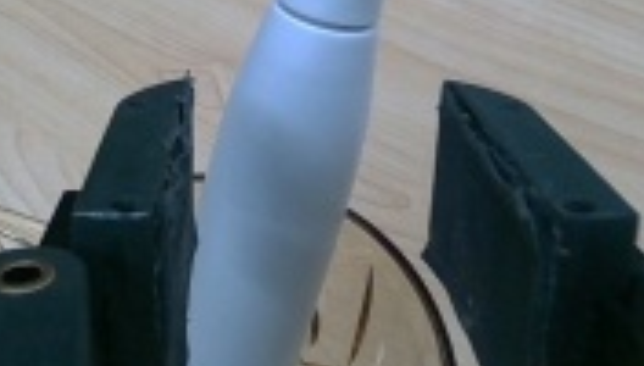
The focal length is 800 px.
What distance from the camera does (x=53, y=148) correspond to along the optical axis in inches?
10.75

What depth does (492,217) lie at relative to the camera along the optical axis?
86 mm

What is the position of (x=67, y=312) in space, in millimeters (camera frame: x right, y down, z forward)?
(-20, 10, 64)

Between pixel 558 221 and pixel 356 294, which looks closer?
pixel 558 221

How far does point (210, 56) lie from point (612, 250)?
0.792ft

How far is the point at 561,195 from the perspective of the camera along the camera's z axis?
7.7cm

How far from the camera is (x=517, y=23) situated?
0.32 metres

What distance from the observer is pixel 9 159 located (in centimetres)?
27.0

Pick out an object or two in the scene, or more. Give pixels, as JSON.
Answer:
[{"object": "white electric toothbrush", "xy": [334, 23]}]

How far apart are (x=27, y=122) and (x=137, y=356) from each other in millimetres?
225

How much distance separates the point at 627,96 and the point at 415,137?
0.08 metres

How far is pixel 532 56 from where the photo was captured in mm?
307

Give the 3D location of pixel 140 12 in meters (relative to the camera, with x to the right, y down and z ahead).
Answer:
(-0.073, -0.069, 0.311)

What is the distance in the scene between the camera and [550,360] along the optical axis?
7.8 centimetres

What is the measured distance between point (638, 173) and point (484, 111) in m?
0.20

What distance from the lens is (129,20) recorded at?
12.15 inches

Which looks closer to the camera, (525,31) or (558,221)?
(558,221)
